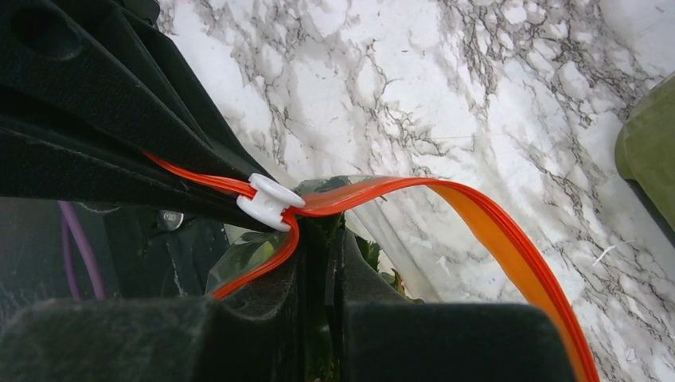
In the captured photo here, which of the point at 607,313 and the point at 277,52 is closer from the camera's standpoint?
the point at 607,313

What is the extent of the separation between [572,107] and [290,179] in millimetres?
278

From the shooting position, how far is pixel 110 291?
35.2 cm

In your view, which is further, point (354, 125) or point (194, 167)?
point (354, 125)

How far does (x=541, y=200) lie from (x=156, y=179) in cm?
31.8

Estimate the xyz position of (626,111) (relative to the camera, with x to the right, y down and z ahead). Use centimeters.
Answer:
(26.3, -7.6, 31.3)

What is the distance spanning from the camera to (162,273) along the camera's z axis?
34.8 centimetres

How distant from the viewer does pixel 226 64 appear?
39.3cm

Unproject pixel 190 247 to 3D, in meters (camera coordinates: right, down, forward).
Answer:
(-0.152, 0.056, 0.350)

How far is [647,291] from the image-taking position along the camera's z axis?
0.919 feet

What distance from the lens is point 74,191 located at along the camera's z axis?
0.252 ft

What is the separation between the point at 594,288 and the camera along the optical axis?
11.29 inches

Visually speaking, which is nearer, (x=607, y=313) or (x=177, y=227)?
(x=607, y=313)

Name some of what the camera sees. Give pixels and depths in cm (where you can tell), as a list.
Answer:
- strip (477, 219)
- slider (269, 201): 10.0 cm

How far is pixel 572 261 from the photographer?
293 mm

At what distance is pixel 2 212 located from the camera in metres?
0.396

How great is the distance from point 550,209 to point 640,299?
0.318ft

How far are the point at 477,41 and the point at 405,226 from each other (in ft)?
0.668
